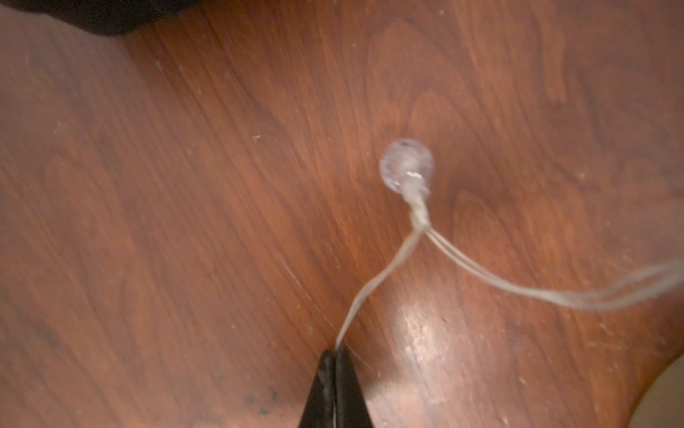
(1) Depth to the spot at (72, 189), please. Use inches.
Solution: 3.8
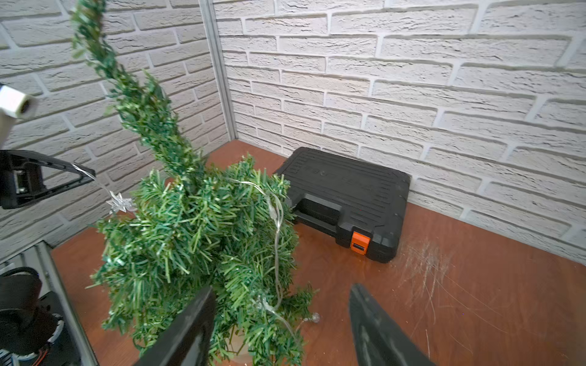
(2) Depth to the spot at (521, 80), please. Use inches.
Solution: 15.3
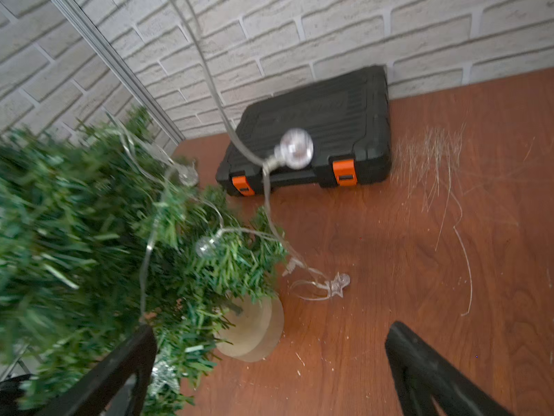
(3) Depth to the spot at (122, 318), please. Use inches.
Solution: 7.1
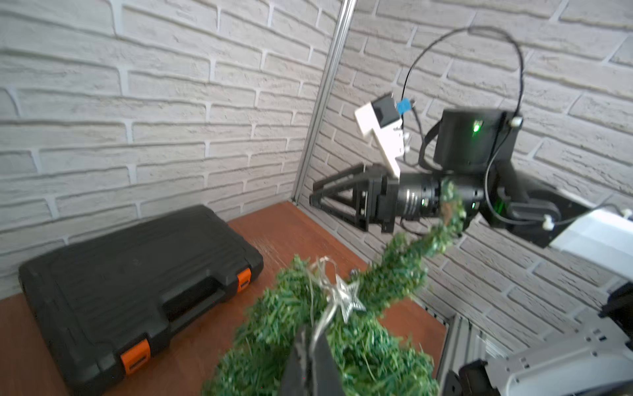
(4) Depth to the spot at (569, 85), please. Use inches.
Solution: 18.4
